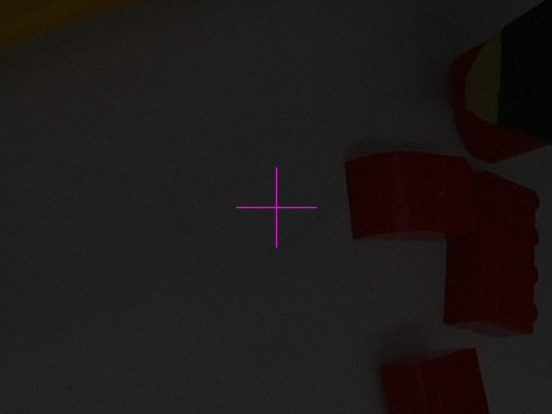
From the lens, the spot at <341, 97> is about 29.1 centimetres away.
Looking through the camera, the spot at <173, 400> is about 22.1 centimetres away.
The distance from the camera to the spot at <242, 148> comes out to 25.8 centimetres.
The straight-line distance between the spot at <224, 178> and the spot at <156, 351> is 6.7 centimetres.
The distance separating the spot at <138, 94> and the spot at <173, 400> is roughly 10.5 centimetres.
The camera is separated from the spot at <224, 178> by 25.1 centimetres.
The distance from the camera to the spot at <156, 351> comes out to 22.2 centimetres.
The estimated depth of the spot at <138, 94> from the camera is 24.0 centimetres.
